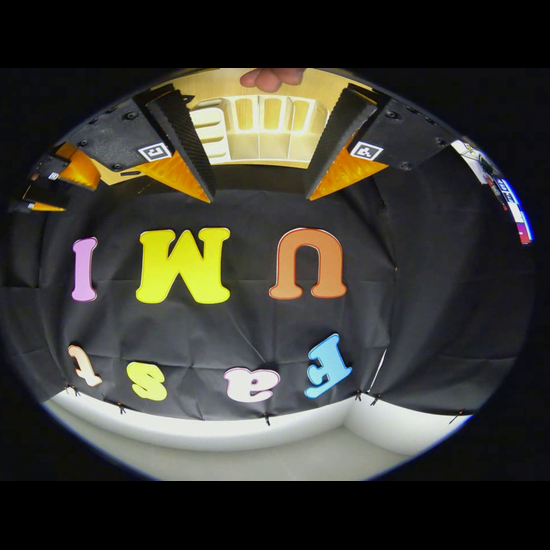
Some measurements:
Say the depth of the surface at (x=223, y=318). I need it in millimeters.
Roughly 549 millimetres from the viewpoint.
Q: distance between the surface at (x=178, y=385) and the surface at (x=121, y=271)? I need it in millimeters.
It comes to 527 millimetres.
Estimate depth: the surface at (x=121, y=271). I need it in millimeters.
Looks like 467 millimetres.
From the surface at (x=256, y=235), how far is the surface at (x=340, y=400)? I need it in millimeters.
My estimate is 970 millimetres.
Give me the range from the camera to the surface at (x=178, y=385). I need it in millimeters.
Somewhere near 493 millimetres.
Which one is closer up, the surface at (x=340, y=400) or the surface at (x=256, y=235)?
The surface at (x=256, y=235) is the nearer one.
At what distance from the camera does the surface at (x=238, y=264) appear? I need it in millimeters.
564 millimetres.
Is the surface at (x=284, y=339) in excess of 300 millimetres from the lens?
Yes
